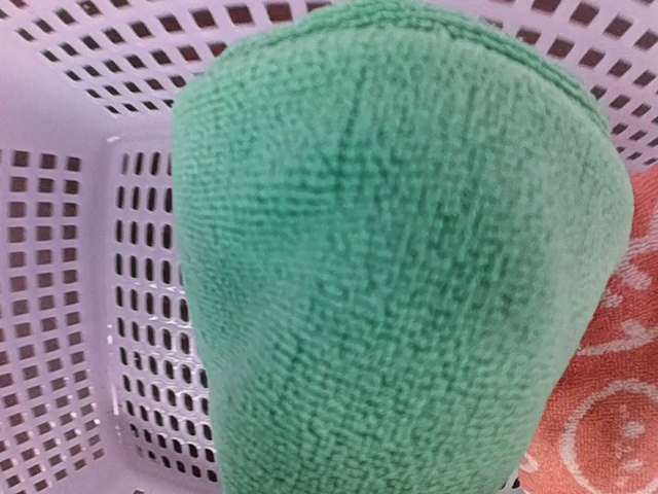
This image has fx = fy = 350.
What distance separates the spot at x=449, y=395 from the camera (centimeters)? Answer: 4.4 centimeters
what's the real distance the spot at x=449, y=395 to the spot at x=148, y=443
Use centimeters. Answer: 19.4 centimeters
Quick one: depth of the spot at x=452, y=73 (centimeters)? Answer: 4.0 centimeters
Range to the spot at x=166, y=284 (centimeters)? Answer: 14.9 centimeters
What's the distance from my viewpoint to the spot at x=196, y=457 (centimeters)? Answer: 15.8 centimeters
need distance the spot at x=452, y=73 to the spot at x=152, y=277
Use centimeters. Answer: 15.7 centimeters
